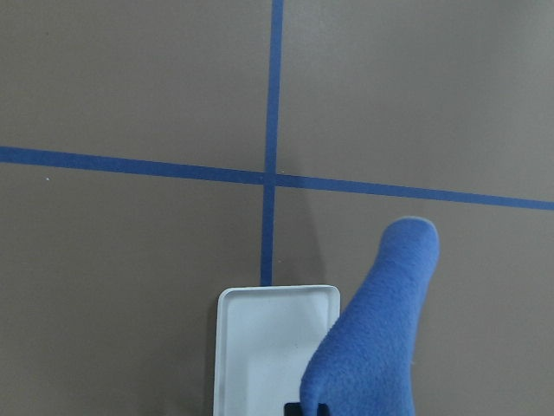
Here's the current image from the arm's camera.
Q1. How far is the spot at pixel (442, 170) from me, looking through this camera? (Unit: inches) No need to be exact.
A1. Somewhere near 16 inches.

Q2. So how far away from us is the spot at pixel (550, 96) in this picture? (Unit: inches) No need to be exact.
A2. It's about 19 inches away.

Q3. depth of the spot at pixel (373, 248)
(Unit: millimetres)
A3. Close to 361 millimetres.

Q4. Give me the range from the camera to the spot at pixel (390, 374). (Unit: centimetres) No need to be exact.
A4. Estimated at 20 centimetres.

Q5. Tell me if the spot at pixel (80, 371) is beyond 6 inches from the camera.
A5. Yes

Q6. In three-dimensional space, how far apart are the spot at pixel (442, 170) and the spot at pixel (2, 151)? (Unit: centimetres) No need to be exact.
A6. Estimated: 36 centimetres.

